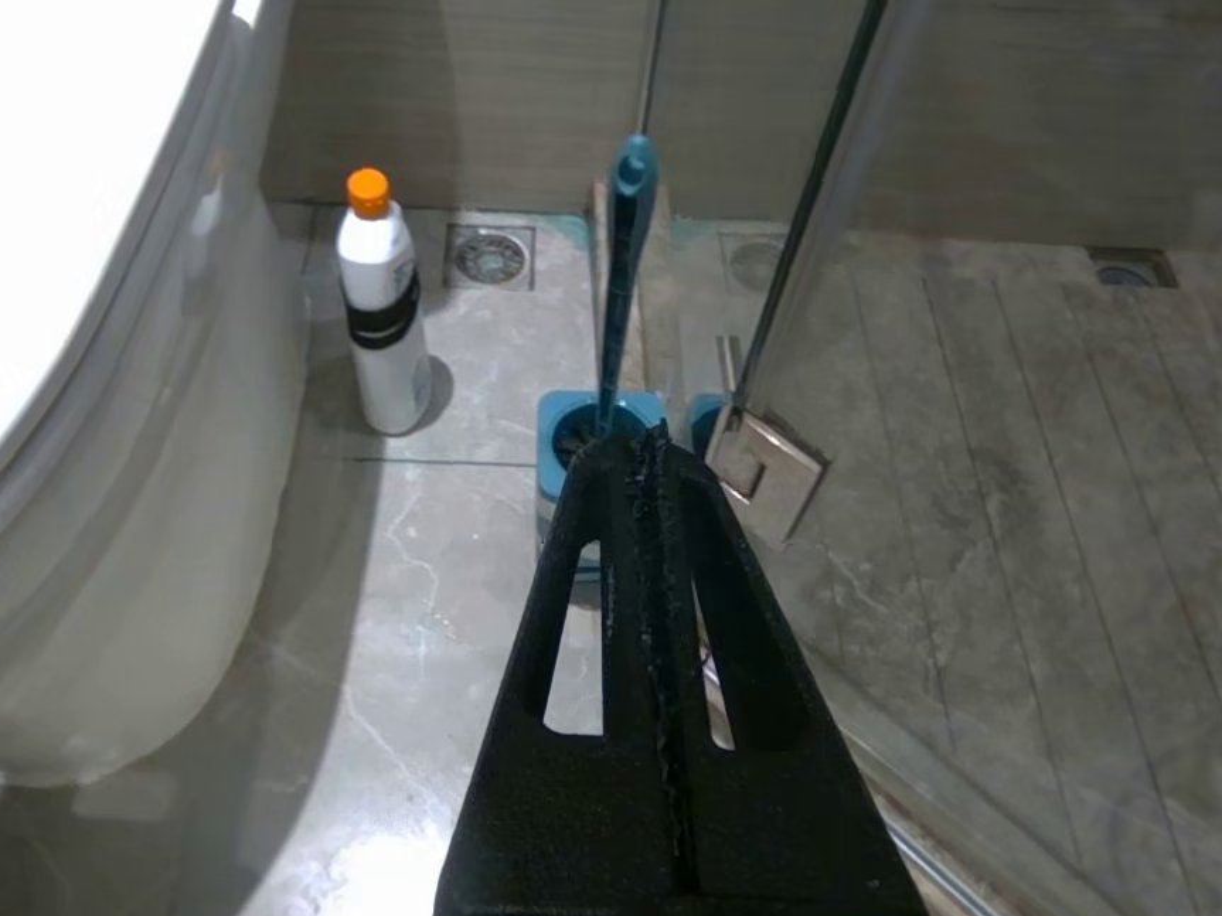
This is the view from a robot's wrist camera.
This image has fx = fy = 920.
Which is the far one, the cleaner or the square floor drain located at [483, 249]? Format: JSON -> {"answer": "square floor drain"}
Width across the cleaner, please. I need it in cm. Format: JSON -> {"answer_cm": 5.5}
